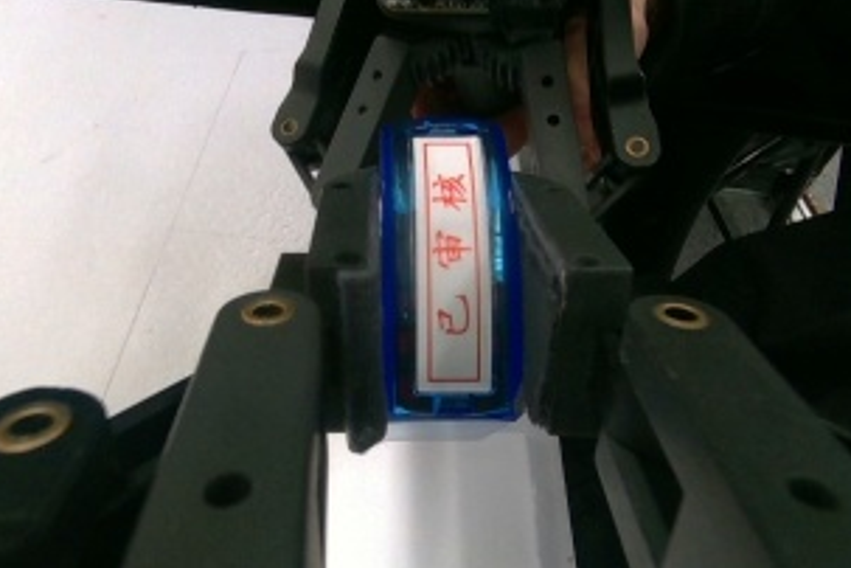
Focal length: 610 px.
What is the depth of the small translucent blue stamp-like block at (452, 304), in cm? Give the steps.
Actual span ~ 5.3 cm
Edge pixels: (452, 122), (452, 417)
Span in pixels = 417 - 122 = 295 px
Distance from the camera = focal length * actual span / span in pixels = 610 * 5.3 / 295 = 11.0 cm
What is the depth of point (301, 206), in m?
0.349
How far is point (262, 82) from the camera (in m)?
0.424
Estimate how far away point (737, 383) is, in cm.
6.6
